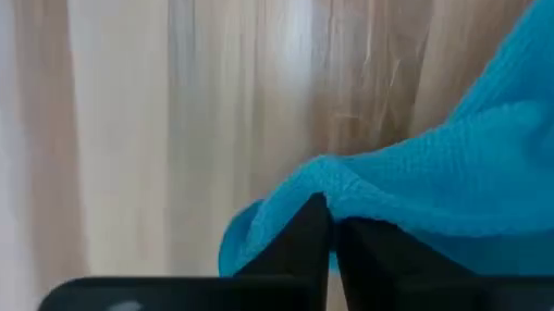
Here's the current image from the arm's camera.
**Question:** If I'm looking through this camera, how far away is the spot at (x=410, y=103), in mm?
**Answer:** Approximately 109 millimetres.

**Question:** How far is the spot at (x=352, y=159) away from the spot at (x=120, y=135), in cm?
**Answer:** Somewhere around 9.6 centimetres.

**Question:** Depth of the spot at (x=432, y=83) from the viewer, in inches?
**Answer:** It's 4.1 inches away.

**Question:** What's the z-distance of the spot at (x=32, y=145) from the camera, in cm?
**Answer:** 16.1 centimetres, roughly.

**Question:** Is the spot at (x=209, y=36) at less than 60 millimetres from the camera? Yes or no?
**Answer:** no

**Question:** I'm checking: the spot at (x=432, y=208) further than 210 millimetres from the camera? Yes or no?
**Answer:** no

